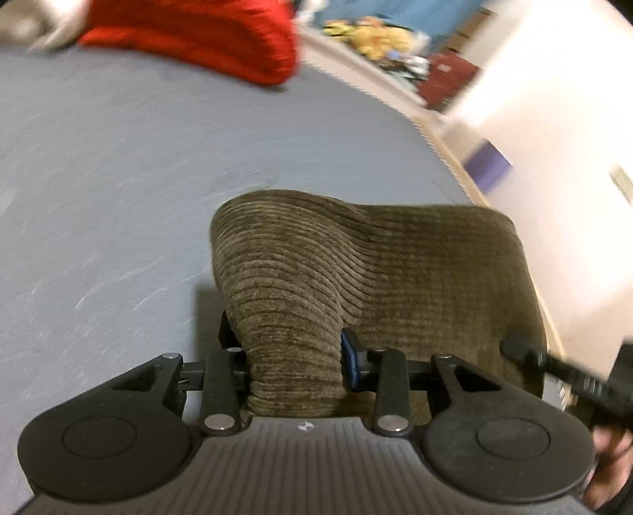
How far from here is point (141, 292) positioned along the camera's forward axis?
257 millimetres

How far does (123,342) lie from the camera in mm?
219

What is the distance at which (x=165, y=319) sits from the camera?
10.10 inches

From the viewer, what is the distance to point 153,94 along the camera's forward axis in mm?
454

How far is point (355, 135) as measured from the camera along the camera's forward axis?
846 mm

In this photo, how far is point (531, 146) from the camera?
4.021 ft

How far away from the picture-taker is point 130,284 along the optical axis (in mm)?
254

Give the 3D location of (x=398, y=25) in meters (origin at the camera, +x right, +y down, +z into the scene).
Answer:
(0.635, -1.706, 1.488)

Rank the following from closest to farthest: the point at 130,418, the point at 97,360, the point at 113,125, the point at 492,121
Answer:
1. the point at 130,418
2. the point at 97,360
3. the point at 113,125
4. the point at 492,121

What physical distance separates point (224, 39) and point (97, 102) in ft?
1.197

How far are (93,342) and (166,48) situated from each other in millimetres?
716

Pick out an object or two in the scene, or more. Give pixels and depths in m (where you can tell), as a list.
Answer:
- grey-blue bed sheet (119, 177): 0.313 m
- olive-brown ribbed corduroy pants (356, 268)

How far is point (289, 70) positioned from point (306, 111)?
0.135 meters

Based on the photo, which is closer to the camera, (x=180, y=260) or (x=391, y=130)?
(x=180, y=260)

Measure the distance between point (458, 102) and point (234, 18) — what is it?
1468 mm

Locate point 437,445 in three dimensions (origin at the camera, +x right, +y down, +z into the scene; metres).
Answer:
(0.028, 0.039, 0.052)

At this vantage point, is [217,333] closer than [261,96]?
Yes

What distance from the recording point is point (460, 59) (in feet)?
4.132
